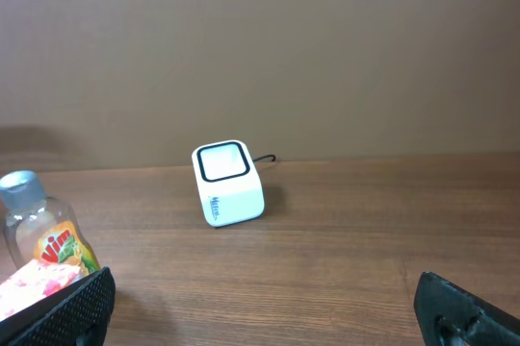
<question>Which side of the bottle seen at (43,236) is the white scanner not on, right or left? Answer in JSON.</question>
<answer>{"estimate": "left"}</answer>
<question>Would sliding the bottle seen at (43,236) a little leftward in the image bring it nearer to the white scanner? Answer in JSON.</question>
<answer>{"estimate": "no"}</answer>
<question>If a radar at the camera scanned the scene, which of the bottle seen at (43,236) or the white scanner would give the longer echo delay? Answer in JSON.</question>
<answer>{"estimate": "the white scanner"}</answer>
